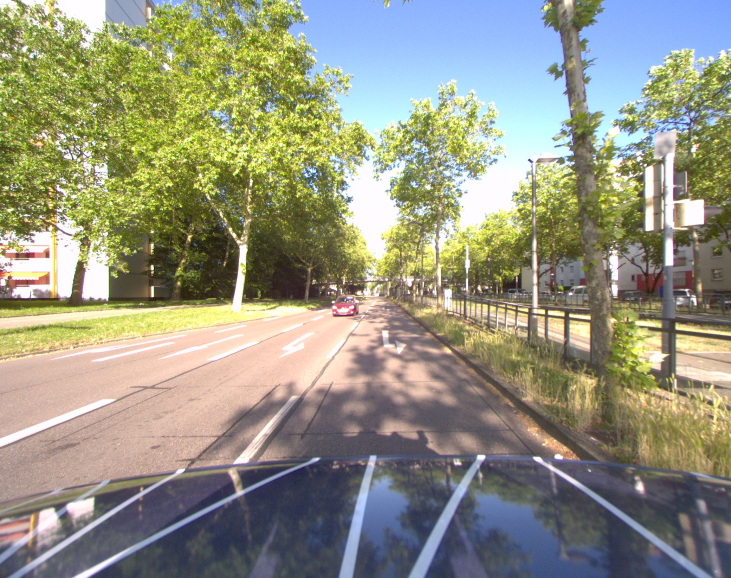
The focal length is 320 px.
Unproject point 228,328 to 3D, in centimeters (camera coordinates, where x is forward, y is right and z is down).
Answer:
(1684, -714, 205)

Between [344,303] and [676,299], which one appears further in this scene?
[344,303]

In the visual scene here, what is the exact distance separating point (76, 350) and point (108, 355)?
153 centimetres

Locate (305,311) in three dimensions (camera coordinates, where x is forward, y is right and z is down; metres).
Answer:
(30.04, -5.60, 2.13)

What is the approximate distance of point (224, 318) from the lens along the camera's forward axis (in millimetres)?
19295

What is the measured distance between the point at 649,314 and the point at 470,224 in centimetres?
3904

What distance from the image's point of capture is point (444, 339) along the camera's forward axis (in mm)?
9894

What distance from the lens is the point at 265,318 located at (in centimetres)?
2140

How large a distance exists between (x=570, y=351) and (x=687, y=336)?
2.27m

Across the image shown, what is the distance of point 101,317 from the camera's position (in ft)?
53.7

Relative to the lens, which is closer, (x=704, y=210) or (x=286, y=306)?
(x=704, y=210)

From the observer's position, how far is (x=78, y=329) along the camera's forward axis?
12674mm

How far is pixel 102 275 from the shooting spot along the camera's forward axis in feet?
115

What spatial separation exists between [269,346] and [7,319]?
1358cm

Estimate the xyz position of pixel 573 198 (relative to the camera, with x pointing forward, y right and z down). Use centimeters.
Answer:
(394, 258, -112)

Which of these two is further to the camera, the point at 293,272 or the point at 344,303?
the point at 293,272

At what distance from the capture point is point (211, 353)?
983cm

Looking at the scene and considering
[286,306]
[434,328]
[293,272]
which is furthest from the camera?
[293,272]

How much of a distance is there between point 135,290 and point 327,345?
128 ft

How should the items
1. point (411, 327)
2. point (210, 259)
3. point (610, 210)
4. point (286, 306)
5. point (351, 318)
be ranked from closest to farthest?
point (610, 210) → point (411, 327) → point (351, 318) → point (286, 306) → point (210, 259)

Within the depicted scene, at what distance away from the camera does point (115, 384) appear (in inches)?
260

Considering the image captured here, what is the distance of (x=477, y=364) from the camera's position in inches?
252

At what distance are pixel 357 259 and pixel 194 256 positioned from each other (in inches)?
1134
